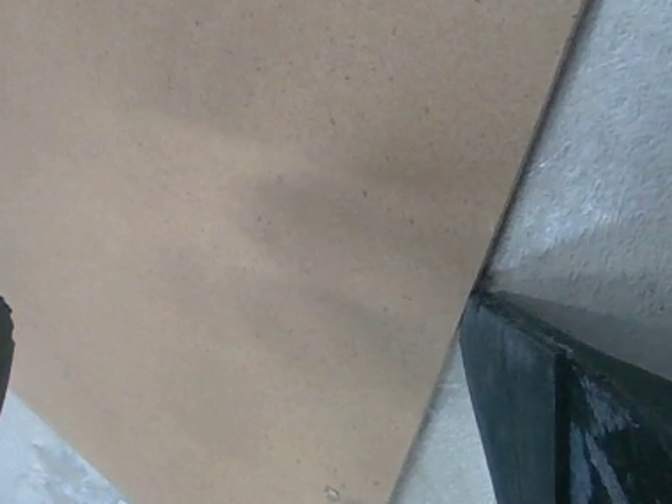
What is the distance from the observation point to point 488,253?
147 millimetres

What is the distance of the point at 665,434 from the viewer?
8.5 centimetres

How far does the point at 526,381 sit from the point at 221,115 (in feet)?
0.29

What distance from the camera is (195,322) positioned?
21.2 cm

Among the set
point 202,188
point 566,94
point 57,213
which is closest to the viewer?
point 566,94

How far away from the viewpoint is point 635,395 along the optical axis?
97mm

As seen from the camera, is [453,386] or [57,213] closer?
[453,386]

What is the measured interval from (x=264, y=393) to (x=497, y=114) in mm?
106

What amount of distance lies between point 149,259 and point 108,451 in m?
0.11

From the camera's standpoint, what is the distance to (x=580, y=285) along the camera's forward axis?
139 millimetres

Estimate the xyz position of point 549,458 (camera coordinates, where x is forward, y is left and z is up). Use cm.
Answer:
(11.4, -3.0, -2.9)

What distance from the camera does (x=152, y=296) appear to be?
8.65 inches

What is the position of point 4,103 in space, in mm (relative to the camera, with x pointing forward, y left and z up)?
(224, 101, 45)

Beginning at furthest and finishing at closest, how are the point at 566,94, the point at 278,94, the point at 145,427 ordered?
the point at 145,427 → the point at 278,94 → the point at 566,94

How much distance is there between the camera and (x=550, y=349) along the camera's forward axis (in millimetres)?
114

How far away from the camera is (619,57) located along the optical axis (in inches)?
4.68

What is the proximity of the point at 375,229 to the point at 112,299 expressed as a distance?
10.8cm

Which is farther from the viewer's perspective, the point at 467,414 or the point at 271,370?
the point at 271,370

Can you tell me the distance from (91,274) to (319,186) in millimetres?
104

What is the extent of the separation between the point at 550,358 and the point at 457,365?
2.04 inches

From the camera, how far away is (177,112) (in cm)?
18.0

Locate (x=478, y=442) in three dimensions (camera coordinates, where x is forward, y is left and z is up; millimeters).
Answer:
(170, -30, -41)

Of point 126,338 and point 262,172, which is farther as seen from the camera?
point 126,338
